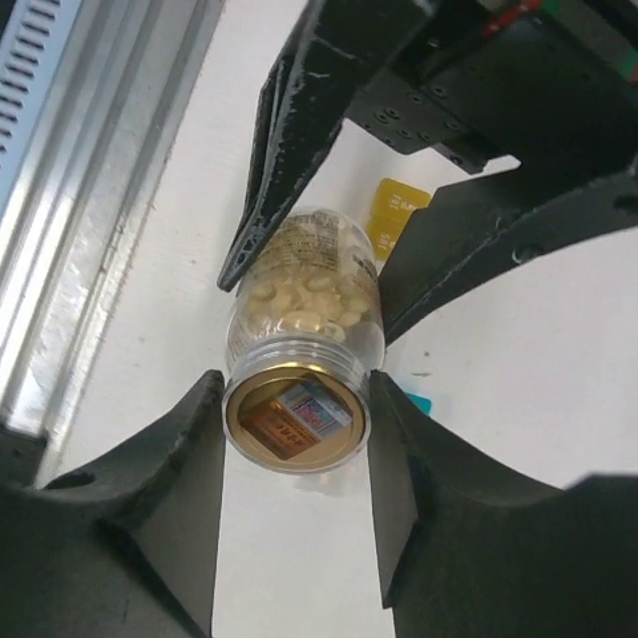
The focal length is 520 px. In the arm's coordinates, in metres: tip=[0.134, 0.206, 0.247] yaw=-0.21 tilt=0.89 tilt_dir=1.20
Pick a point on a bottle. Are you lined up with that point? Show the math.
Bottle: at (305, 338)
Spot straight below the gripper: (242, 343)
Offset right in the picture: about -0.001 m
Offset up in the picture: about 0.013 m
Picture right, in the arm's axes = (cos(yaw), sin(yaw)) = (cos(-0.21), sin(-0.21)) = (0.978, -0.208)
Picture up, in the arm's axes = (-sin(yaw), cos(yaw)) = (0.208, 0.978)
Move = offset right * picture right + offset up * picture up = -0.001 * (0.978, -0.208) + 0.013 * (0.208, 0.978) = (0.002, 0.013) m
New position = tip + move = (0.134, 0.206) + (0.002, 0.013) = (0.136, 0.219) m
Distance to move = sqrt(0.002^2 + 0.013^2) = 0.013 m
Lined up (within 0.02 m)? 0.013 < 0.02, so yes
